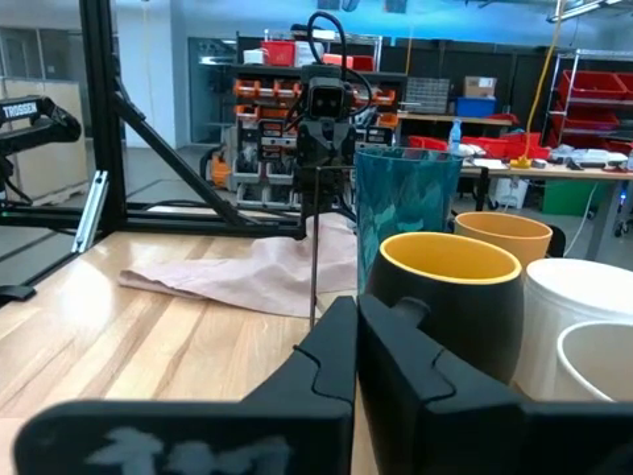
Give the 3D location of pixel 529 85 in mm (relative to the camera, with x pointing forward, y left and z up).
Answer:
(4058, -2023, 1448)

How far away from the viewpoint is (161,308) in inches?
19.53

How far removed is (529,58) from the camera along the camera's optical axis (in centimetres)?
402.0

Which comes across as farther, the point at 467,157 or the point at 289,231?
the point at 467,157

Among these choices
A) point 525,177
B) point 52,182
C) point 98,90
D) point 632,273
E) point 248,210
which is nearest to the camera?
point 632,273

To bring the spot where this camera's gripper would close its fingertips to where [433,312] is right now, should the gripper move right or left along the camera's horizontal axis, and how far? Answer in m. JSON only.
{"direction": "right", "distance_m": 0.054}

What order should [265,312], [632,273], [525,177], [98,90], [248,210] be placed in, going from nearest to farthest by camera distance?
[632,273] < [265,312] < [98,90] < [248,210] < [525,177]

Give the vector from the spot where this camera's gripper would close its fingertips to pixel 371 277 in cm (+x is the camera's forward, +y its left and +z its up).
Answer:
(16.7, -2.6, -0.7)

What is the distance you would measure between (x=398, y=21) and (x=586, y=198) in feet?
8.171

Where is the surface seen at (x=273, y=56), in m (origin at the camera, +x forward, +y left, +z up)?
(2.248, 0.227, 0.956)

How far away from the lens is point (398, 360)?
69 millimetres

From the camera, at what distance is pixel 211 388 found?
1.200 ft

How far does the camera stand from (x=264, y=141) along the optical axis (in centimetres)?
228.9

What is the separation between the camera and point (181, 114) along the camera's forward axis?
5207 mm

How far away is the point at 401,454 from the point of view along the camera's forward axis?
0.068 m

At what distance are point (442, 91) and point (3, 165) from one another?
390.5cm

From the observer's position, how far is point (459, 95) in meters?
4.162

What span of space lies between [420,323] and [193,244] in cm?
54.4

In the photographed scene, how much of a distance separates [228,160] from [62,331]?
7.321ft

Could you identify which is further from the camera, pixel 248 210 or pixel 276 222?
pixel 248 210

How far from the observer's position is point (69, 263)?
60.3 cm

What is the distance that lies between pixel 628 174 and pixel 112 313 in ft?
8.779

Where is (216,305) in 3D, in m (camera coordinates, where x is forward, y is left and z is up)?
(0.511, 0.120, -0.082)

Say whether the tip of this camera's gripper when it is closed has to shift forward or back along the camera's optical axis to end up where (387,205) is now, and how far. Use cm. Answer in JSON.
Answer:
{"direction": "forward", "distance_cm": 23.2}

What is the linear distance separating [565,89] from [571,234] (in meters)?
1.269

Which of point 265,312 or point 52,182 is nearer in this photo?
point 265,312

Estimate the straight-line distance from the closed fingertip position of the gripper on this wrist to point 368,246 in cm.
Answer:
25.9
